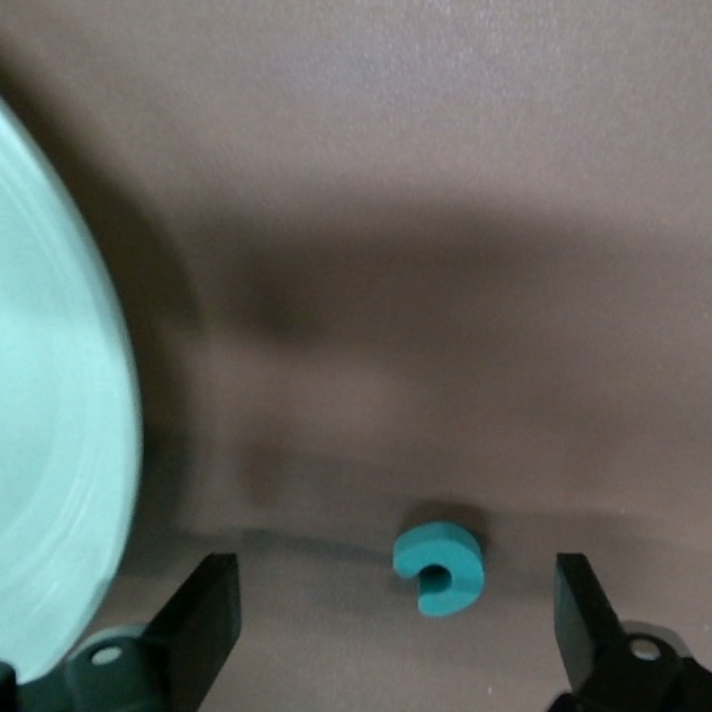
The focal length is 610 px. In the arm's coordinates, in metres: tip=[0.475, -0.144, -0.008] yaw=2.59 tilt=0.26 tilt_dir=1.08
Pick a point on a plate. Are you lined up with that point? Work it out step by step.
Plate: at (35, 442)
Where the gripper would land: (397, 572)
Gap right in the image ≈ -0.084 m
Gap up in the image ≈ 0.045 m
Image right, in the arm's axes = (cos(yaw), sin(yaw)) = (cos(2.59), sin(2.59)) = (-0.852, 0.524)
Image up, in the arm's axes = (-sin(yaw), cos(yaw)) = (-0.524, -0.852)
Move = gap right × image right + gap up × image up = -0.084 × (-0.852, 0.524) + 0.045 × (-0.524, -0.852) = (0.048, -0.082) m
Target = tip + move = (0.475, -0.144) + (0.048, -0.082) = (0.523, -0.226) m
Length of the move = √(0.048² + (-0.082)²) = 0.095 m
Lined up (within 0.02 m)? 0.095 ≥ 0.02, so no
